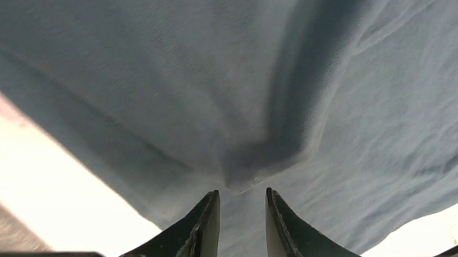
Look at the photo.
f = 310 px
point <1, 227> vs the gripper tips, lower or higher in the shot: Lower.
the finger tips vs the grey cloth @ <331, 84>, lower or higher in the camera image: Lower.
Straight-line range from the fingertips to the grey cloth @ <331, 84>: 6 centimetres.
